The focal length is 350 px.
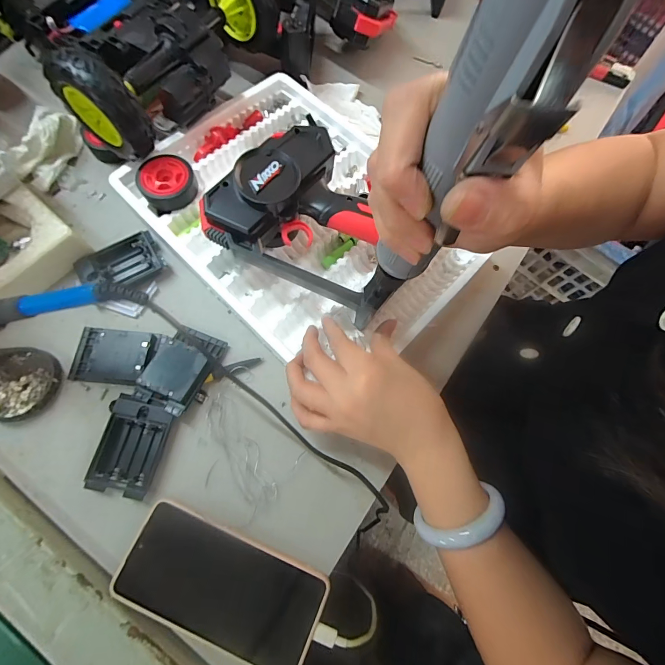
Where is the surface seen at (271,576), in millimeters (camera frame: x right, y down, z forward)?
(-64, 255, 362)

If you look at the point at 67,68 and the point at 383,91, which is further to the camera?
the point at 383,91

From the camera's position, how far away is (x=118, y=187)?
36.4 centimetres

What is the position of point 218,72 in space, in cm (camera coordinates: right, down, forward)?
(-11.9, -27.1, 36.2)

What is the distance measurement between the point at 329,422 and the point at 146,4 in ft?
1.560

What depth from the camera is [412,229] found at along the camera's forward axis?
160mm

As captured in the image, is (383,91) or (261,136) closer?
(261,136)

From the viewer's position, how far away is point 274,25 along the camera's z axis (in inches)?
15.81

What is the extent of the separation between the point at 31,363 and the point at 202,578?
26.5cm

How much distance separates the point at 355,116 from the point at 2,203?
1.361ft

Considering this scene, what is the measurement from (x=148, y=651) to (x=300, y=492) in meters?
0.152

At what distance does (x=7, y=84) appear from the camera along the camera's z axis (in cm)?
44.9

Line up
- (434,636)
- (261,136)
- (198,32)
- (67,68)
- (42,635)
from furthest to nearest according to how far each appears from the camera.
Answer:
(434,636) → (261,136) → (198,32) → (67,68) → (42,635)

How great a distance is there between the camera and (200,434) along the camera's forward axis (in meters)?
0.326

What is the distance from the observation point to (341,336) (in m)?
0.285

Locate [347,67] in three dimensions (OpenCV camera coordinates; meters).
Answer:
(0.022, -0.380, 0.496)

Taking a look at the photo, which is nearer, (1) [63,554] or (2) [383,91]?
(1) [63,554]

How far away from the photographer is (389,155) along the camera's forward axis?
139 millimetres

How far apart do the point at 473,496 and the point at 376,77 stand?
1.791 ft

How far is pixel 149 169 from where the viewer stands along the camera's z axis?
14.05 inches

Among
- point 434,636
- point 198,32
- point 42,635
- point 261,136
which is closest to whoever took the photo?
point 42,635

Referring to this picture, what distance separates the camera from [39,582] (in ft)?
0.868

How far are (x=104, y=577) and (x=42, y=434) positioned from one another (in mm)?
137
